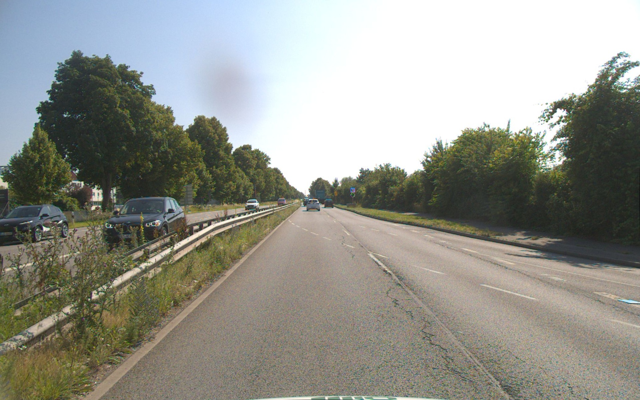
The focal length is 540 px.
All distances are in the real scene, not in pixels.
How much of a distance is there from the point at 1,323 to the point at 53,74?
5803 cm

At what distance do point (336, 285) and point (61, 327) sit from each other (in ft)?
16.6

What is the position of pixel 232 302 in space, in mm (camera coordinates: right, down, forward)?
(-1356, 1474, 7910)

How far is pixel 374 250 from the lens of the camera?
16.4 m

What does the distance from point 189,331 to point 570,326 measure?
4745mm

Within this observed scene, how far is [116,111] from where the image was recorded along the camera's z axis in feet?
176

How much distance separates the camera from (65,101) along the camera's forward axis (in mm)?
54815

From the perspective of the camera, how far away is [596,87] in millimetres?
20324

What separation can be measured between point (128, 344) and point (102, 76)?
56.5 meters

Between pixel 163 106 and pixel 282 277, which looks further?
pixel 163 106

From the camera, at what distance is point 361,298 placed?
8413 mm

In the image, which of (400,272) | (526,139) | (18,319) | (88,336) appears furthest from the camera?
(526,139)

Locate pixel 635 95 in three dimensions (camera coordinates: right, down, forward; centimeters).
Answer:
(1189, -368, 2060)

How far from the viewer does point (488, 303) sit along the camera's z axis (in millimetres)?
8338

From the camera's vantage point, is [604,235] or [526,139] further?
[526,139]

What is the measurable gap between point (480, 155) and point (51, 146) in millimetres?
35000

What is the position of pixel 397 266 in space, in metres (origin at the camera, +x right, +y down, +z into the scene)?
(1.70, 1.55, 12.58)

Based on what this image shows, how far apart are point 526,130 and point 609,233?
8737 mm

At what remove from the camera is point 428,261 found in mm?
14020

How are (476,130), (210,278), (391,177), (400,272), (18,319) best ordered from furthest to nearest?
(391,177)
(476,130)
(400,272)
(210,278)
(18,319)

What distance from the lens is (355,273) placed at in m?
11.3

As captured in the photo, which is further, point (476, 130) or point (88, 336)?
point (476, 130)

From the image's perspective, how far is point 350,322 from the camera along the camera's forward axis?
6733mm
